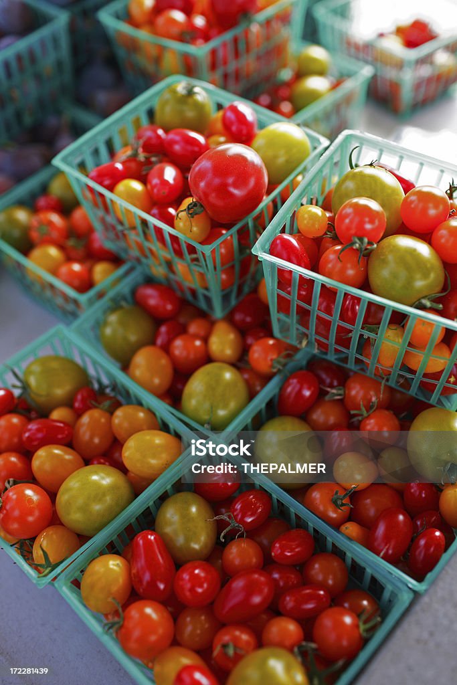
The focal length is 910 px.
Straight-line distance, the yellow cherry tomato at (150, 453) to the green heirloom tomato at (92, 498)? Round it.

4 cm

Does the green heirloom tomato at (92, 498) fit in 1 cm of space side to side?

no

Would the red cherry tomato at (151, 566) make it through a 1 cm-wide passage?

no

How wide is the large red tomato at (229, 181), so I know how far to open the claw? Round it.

4 cm

